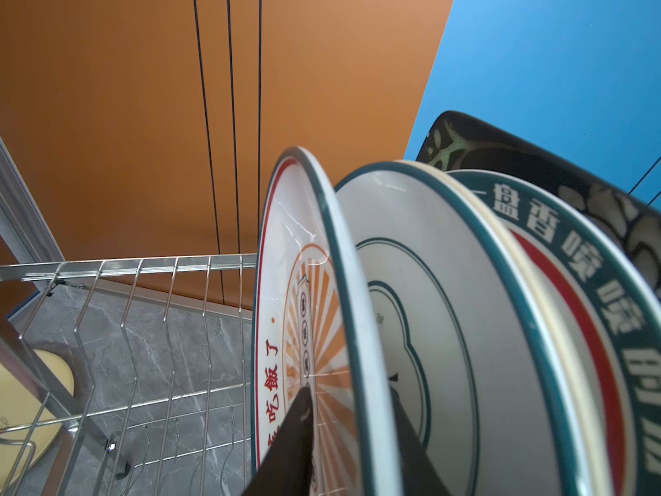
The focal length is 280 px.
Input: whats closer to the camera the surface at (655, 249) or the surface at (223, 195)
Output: In the depth comparison of the surface at (655, 249) and the surface at (223, 195), the closer one is the surface at (655, 249).
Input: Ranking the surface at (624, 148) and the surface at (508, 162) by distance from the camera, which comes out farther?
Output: Seen from the camera, of the surface at (624, 148) and the surface at (508, 162) the further one is the surface at (624, 148).
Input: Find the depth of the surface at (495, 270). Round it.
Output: The camera sees the surface at (495, 270) at a depth of 7 cm.
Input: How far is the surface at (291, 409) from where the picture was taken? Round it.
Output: The surface at (291, 409) is at a depth of 8 cm.
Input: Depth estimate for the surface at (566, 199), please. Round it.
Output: From the viewpoint of this photo, the surface at (566, 199) is 10 cm away.
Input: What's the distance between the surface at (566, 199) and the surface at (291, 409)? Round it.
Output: The segment joining the surface at (566, 199) and the surface at (291, 409) has a length of 12 cm.
